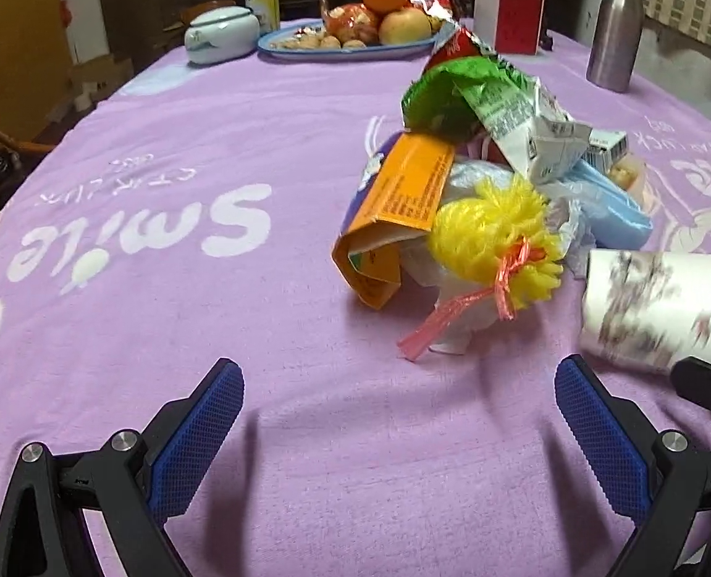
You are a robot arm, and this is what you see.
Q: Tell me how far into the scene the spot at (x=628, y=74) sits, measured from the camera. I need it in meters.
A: 0.345
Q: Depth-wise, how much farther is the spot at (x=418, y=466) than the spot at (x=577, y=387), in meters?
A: 0.022
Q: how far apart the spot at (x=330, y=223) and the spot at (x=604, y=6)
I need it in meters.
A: 0.471
